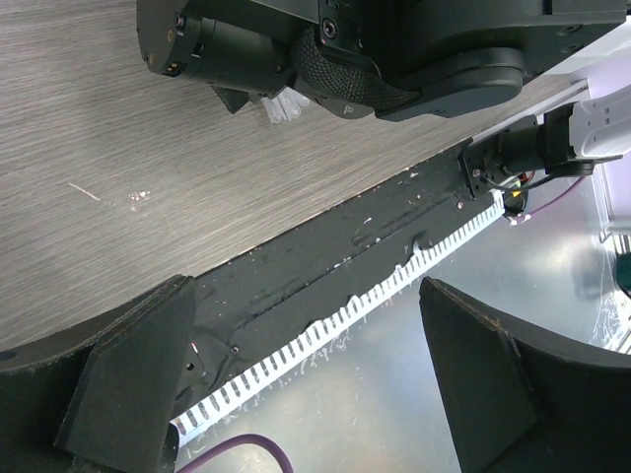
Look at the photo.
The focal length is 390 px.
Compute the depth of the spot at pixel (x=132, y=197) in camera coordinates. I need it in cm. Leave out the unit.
31
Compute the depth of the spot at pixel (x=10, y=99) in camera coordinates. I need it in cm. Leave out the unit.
27
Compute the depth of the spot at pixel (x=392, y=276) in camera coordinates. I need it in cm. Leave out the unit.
46
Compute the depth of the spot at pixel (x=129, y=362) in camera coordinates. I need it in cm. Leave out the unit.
9
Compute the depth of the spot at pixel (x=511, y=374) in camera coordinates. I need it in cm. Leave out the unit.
8
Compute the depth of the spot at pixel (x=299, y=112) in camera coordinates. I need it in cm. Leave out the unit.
39
